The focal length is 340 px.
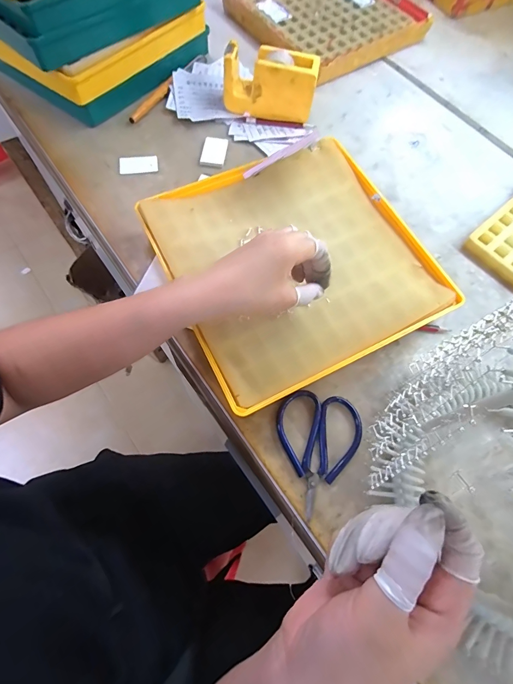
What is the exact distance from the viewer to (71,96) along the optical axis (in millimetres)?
439

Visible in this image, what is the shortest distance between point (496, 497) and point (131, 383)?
1005mm

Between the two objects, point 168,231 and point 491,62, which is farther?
point 491,62

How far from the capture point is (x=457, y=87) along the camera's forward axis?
0.59m

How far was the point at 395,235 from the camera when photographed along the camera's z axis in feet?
1.31

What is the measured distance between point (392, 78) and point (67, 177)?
562mm

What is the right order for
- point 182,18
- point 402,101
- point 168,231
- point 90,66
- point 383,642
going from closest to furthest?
point 383,642 < point 168,231 < point 90,66 < point 182,18 < point 402,101

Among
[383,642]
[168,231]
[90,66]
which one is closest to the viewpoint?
[383,642]

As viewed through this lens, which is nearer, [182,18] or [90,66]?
[90,66]

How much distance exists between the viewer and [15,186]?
138.8cm

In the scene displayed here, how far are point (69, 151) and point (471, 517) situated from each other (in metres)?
0.65

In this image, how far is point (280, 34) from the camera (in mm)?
594

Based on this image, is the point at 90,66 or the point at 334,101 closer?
the point at 90,66

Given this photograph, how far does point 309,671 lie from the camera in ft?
0.52

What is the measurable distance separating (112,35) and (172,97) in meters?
0.10

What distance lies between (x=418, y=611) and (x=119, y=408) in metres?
1.05

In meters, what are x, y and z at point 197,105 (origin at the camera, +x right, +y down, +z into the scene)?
(-0.091, -0.366, 0.522)

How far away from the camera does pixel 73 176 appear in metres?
0.46

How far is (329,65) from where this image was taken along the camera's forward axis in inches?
21.36

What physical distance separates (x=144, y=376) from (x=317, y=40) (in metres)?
0.94

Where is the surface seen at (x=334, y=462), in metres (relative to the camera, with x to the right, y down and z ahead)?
(0.075, 0.115, 0.323)

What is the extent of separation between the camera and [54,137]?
18.79 inches

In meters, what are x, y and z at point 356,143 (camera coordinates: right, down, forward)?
(0.151, -0.301, 0.513)
